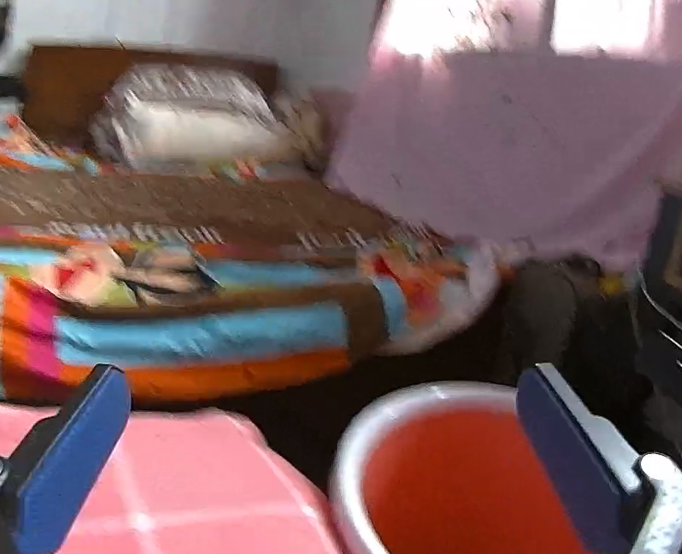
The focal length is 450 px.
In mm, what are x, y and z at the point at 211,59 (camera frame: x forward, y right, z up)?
(2167, -696, 1171)

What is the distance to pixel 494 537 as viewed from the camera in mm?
388

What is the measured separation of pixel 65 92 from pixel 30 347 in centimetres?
194.1

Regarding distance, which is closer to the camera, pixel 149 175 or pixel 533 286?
pixel 533 286

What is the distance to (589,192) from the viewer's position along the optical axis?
3.136 feet

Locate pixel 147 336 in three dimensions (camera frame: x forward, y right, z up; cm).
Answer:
(51.7, -23.6, -7.6)

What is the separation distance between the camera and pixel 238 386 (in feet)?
1.846

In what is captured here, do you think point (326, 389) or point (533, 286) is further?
point (533, 286)

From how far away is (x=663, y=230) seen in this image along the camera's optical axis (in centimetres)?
55.7

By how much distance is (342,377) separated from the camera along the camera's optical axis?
647 mm

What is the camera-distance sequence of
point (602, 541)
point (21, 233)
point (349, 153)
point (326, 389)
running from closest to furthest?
point (602, 541) → point (326, 389) → point (21, 233) → point (349, 153)

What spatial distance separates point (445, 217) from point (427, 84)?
47.6cm

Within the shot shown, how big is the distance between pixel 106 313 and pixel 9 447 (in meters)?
0.337

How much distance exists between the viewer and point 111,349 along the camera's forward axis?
487 millimetres

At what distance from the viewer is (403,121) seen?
5.074ft

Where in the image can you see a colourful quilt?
[150, 275]

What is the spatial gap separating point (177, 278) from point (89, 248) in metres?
0.237

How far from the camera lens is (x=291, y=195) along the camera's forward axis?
150.6 centimetres
